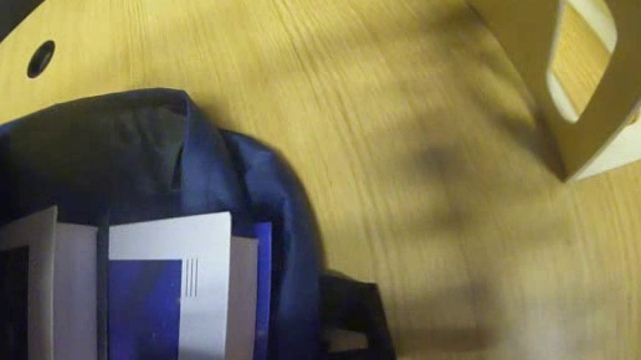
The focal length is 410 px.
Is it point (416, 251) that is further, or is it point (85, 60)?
point (85, 60)

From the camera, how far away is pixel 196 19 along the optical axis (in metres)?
0.288

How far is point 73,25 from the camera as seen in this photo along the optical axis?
35.3cm

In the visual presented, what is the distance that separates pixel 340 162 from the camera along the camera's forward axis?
0.224 meters

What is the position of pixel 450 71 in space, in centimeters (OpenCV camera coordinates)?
(7.9, -6.8, 21.5)

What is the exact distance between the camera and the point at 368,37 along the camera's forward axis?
0.775 feet

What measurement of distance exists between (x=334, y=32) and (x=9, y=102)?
0.394 m

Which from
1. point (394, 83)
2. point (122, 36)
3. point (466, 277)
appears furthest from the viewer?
point (122, 36)

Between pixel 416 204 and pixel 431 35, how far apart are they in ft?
0.367

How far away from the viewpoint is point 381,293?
0.648 ft

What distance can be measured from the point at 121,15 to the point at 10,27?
0.728 ft

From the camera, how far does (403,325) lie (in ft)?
0.622

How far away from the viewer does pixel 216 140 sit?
0.209m

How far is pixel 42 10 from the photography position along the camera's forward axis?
392 millimetres

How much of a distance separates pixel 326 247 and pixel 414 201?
0.180ft

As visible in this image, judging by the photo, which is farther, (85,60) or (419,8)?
(85,60)

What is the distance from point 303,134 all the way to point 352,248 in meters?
0.079

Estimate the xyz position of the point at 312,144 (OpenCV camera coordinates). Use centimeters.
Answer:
(-0.4, -2.3, 23.2)

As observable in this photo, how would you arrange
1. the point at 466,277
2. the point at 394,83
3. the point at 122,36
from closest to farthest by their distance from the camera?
1. the point at 466,277
2. the point at 394,83
3. the point at 122,36

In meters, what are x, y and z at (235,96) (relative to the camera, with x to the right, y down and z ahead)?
(-0.053, -0.063, 0.258)

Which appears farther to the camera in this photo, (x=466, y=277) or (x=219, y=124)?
(x=219, y=124)

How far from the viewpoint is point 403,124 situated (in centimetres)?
21.8

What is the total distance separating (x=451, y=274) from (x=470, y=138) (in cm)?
7.7
